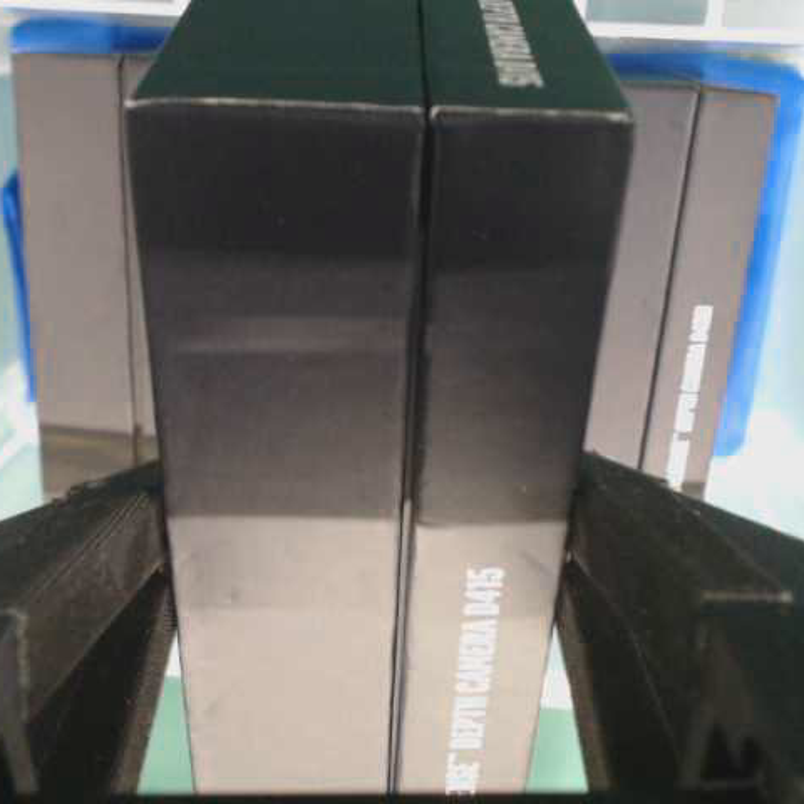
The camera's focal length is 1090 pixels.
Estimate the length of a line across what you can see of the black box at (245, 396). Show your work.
Physical size ≈ 2.9 cm
Opposite edges: (156, 396), (406, 396)
Size in the image = 406 − 156 = 250 px
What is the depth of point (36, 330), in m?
0.34
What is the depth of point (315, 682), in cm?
15.2
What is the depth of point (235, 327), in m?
0.12
